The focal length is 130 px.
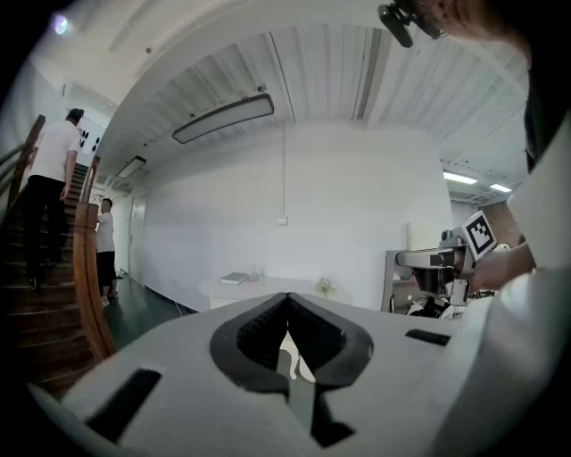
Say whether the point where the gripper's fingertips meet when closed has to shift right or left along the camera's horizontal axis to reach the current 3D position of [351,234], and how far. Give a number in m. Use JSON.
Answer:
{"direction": "right", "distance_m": 0.640}

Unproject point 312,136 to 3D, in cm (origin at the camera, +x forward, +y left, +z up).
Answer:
(139.5, -31.8, 108.0)

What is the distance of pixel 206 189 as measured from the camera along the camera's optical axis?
65.84 inches

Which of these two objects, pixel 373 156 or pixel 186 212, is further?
pixel 186 212

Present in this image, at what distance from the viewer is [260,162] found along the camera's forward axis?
151.2 centimetres

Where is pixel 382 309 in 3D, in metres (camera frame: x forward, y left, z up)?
(1.092, -0.999, -0.848)

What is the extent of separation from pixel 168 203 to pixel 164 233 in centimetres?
52.6

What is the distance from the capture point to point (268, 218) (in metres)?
1.43

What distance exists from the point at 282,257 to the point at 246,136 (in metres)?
1.66

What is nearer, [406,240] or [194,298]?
[406,240]

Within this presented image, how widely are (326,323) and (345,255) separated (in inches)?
51.94

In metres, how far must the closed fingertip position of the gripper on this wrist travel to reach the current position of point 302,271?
1.27

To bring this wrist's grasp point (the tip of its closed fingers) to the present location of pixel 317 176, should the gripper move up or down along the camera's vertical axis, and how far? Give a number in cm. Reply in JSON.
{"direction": "up", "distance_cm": 59.6}

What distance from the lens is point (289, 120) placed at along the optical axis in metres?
1.46

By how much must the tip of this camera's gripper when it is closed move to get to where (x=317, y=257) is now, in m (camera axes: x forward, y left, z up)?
(1.183, -0.302, -0.243)

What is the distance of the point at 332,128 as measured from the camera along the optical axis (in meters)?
1.35

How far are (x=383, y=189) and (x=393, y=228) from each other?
410 millimetres

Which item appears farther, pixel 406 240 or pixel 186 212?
pixel 186 212

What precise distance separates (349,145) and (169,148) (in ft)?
9.05

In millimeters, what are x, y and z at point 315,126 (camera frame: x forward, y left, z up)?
(1399, -362, 1239)

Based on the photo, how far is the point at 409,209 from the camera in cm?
111.6

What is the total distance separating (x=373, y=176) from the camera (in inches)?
48.14

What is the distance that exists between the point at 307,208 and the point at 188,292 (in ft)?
6.72

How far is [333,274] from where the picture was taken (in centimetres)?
124.7

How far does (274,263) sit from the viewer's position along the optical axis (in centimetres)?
138.1
